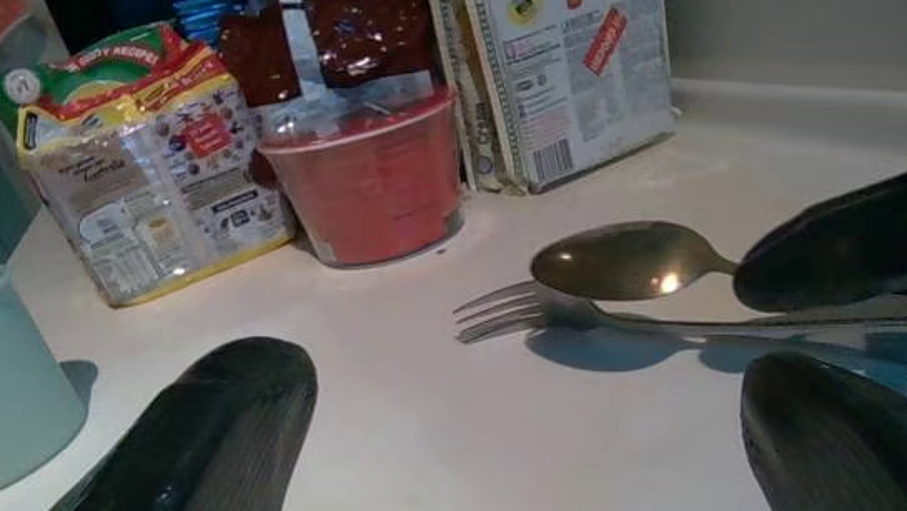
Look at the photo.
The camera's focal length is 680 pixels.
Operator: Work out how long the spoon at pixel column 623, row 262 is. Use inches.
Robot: Around 2.7 in long.
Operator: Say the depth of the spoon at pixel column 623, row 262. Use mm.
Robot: Roughly 234 mm from the viewpoint.
